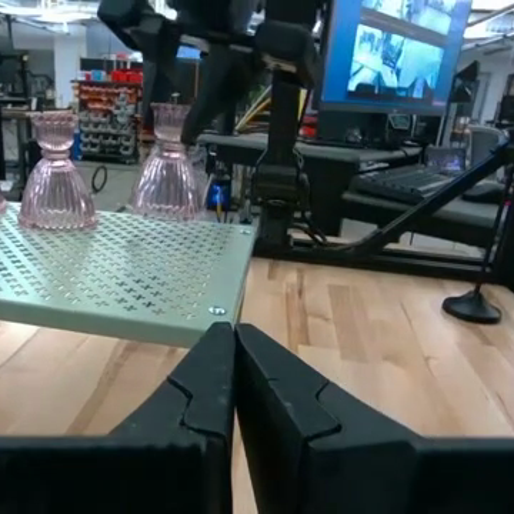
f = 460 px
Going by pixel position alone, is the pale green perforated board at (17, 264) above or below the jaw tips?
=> above
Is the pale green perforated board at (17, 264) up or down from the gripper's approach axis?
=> down
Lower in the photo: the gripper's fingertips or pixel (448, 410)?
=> pixel (448, 410)
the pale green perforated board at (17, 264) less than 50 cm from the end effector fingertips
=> yes
